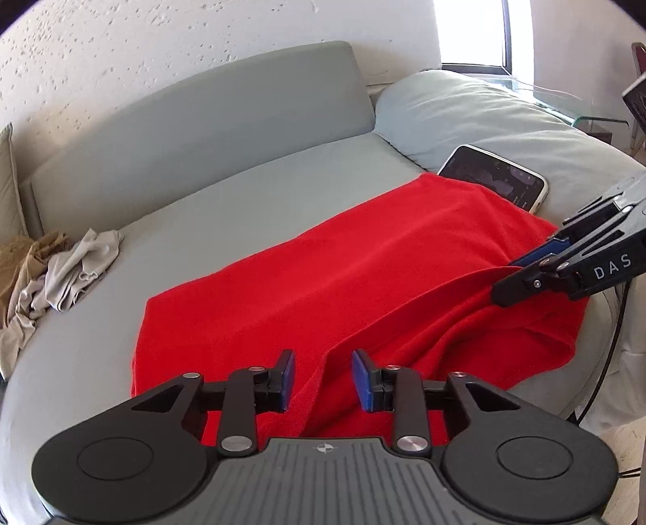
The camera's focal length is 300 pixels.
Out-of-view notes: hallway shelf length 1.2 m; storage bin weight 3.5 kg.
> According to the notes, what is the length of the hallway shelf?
The hallway shelf is 1.2 m long.
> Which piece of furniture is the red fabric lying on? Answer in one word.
Sofa
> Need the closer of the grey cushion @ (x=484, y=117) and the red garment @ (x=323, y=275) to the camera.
the red garment
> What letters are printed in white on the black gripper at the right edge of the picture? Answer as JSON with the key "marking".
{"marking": "DAS"}
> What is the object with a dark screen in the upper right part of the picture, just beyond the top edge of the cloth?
It is a smartphone.
